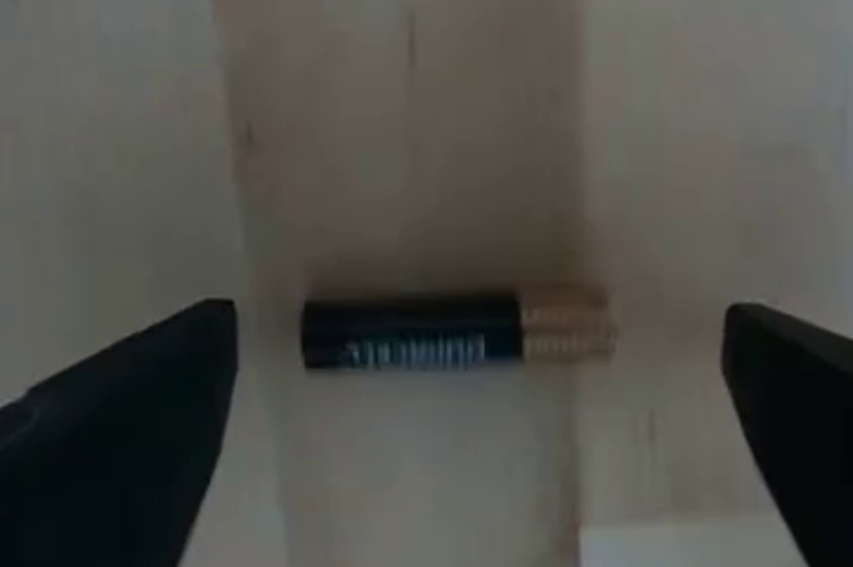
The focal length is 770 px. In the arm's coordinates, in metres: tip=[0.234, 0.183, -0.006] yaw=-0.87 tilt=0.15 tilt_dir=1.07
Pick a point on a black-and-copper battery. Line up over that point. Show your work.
Black-and-copper battery: pixel (523, 324)
Where the gripper would land: (480, 328)
Offset right in the image ≈ 0.006 m
Offset up in the image ≈ 0.001 m
Image right, in the arm's axes = (cos(yaw), sin(yaw)) = (cos(-0.87), sin(-0.87)) = (0.645, -0.764)
Image up, in the arm's axes = (-sin(yaw), cos(yaw)) = (0.764, 0.645)
Move = offset right × image right + offset up × image up = 0.006 × (0.645, -0.764) + 0.001 × (0.764, 0.645) = (0.005, -0.004) m
New position = tip + move = (0.234, 0.183) + (0.005, -0.004) = (0.239, 0.179) m
Distance to move = √(0.005² + (-0.004)²) = 0.006 m
Already lined up (within 0.02 m)? 0.006 < 0.02, so yes
